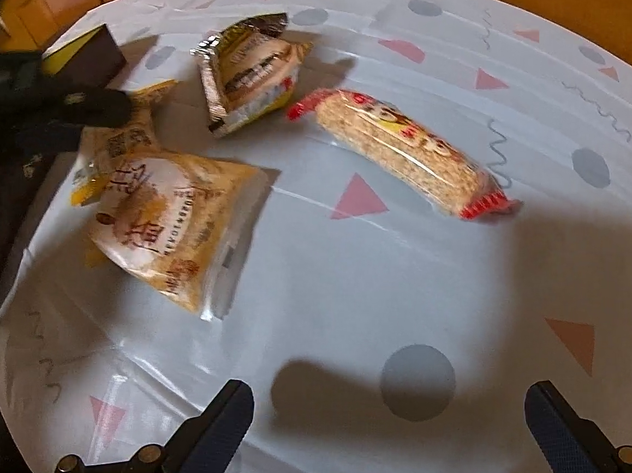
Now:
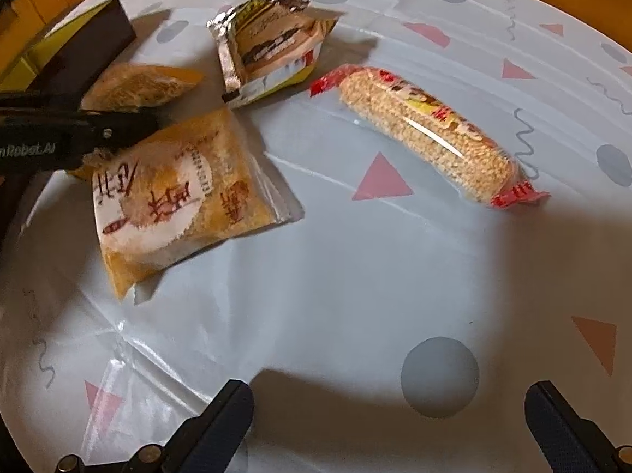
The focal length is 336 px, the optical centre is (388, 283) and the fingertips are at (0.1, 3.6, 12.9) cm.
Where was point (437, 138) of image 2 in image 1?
[407, 156]
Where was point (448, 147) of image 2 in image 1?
[418, 164]
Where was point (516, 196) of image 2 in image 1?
[486, 207]
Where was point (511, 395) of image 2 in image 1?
[490, 398]
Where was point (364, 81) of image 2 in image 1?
[337, 104]
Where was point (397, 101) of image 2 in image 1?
[368, 122]
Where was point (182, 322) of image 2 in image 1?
[177, 338]
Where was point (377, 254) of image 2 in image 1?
[354, 269]
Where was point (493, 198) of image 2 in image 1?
[462, 211]
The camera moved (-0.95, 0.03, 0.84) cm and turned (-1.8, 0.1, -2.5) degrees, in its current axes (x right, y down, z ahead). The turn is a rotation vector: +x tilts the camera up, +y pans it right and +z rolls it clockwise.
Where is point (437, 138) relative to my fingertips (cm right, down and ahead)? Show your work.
Match in image 1: (407, 156)
Lens distortion: small
With the camera's turn undone = (407, 156) rotated by (1.8, -0.1, 2.5) degrees = (412, 145)
Shift in x = 412 − 437 = -25 px
Pixels from centre = 412 − 388 = 24 px
Depth = (focal length × move right − pixels from centre × move ahead) ÷ shift = (336 × (-0.95) − 24 × 0.84) ÷ (-25) = (-319.2 − 20.16) ÷ (-25) = -339.36 ÷ (-25) = 13.6 cm
Right of the camera ≈ 2.2 cm
Down from the camera ≈ -6.4 cm
Offset = (right, down, depth) − fingertips = (2.2, -6.4, 13.6) − (0.1, 3.6, 12.9) = (2.1, -10.0, 0.7) cm
Would closing now pinch that exact spot? no
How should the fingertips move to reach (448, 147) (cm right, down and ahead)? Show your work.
Match in image 1: (418, 164)
Lens distortion: too large to triangulate
Estimated depth ≈ 12.7 cm
Right of the camera ≈ 2.4 cm
Down from the camera ≈ -5.5 cm
Offset = (right, down, depth) − fingertips = (2.4, -5.5, 12.7) − (0.1, 3.6, 12.9) = (2.3, -9.1, -0.2) cm
Would closing now pinch that exact spot? no
